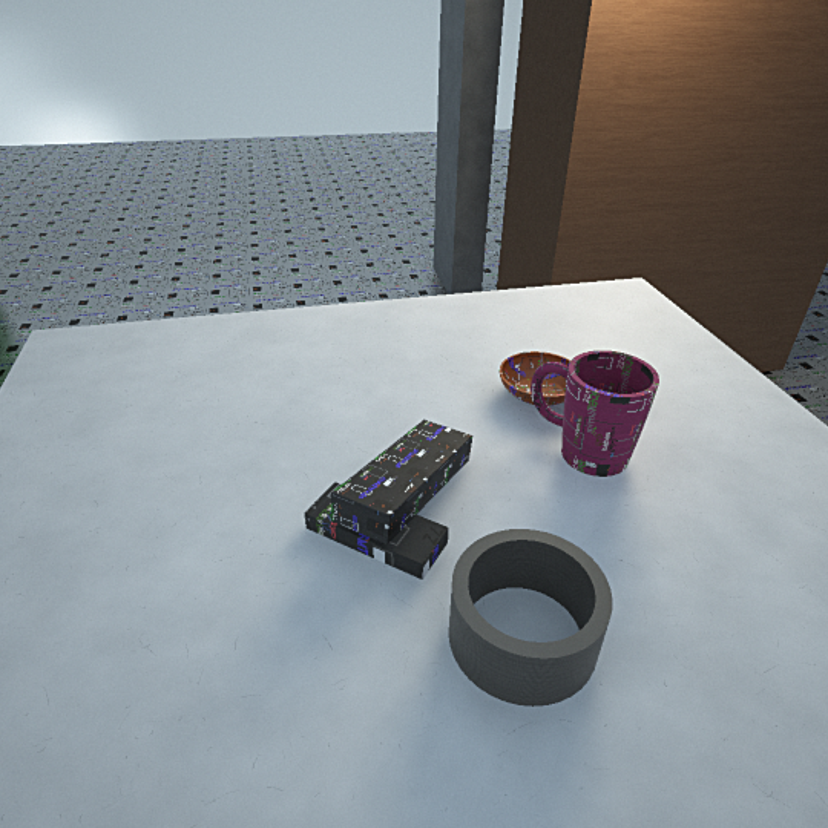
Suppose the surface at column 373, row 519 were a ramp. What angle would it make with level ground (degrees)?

79

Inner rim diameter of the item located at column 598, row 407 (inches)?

2.5

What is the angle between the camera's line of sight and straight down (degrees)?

54

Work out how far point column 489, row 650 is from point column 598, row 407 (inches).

8.6

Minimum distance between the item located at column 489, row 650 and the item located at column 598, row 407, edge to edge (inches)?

4.8

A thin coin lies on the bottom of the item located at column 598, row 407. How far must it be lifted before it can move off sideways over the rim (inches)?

3.3

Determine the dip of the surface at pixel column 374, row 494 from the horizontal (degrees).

10

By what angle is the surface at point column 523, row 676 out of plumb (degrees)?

0

